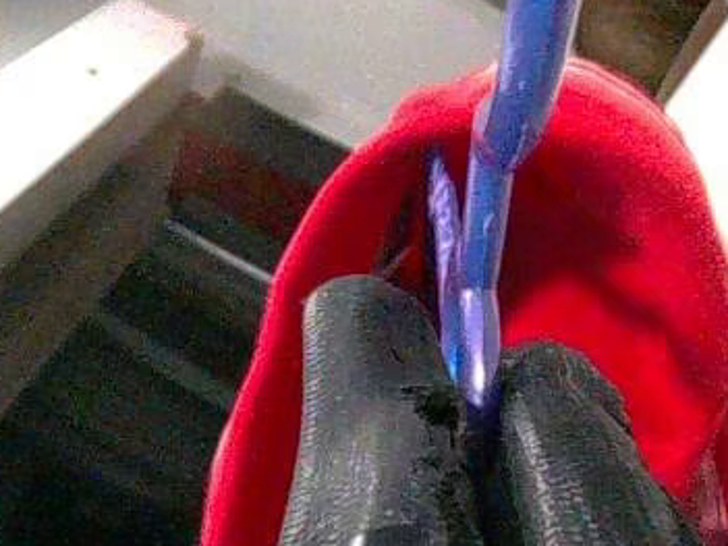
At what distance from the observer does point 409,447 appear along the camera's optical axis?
0.065 metres

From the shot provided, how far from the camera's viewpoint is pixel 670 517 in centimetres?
6.4

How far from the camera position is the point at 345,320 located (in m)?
0.083

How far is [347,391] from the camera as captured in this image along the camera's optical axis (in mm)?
73

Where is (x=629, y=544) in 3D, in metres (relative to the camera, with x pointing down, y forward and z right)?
(0.020, 0.059, 0.019)

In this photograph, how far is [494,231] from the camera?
0.088m

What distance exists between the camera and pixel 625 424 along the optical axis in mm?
80

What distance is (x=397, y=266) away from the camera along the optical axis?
12.6 cm

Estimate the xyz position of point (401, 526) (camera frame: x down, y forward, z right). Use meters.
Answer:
(0.018, 0.058, 0.003)

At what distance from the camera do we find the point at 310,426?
7.2cm

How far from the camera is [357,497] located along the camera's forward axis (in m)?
0.060
